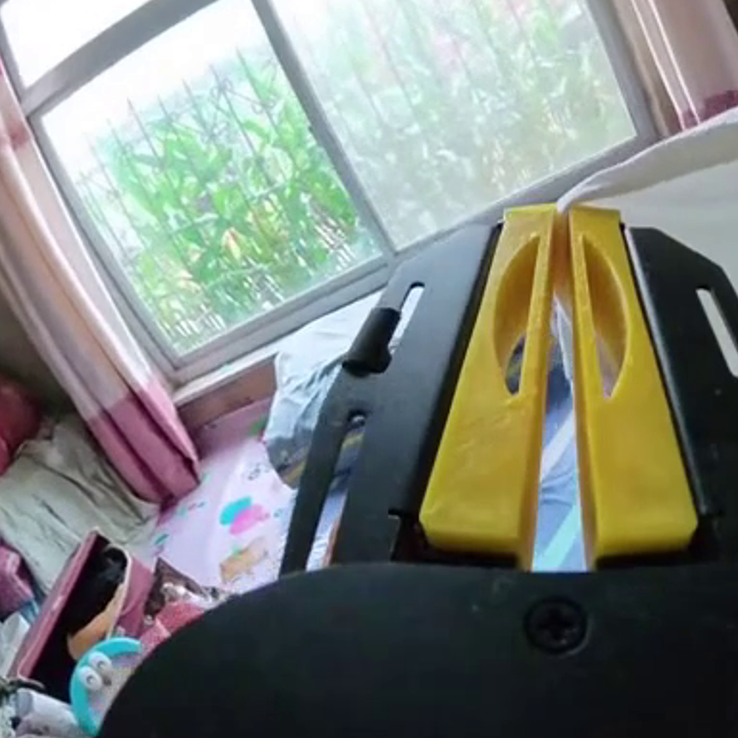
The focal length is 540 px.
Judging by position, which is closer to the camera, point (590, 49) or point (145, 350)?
point (590, 49)

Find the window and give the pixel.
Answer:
(323,47)

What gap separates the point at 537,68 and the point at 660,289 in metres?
2.444

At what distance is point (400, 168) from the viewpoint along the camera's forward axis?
234.3cm

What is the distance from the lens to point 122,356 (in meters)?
2.518

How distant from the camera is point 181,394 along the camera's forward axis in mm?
2876

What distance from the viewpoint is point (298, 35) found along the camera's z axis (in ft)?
6.852

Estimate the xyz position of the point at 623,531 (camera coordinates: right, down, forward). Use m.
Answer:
(0.030, 0.022, 0.064)

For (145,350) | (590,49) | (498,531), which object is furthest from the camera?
(145,350)

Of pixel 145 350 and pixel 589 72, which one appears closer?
pixel 589 72

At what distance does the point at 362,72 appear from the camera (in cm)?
214.6

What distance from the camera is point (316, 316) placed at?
8.894 ft

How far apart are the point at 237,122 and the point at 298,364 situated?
1123mm

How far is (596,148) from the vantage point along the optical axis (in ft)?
7.185

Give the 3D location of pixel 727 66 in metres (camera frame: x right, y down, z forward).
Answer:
(1.382, -1.183, 1.566)

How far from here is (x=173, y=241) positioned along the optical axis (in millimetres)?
2640

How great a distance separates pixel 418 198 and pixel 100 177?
158.7 cm

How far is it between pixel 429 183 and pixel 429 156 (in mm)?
125
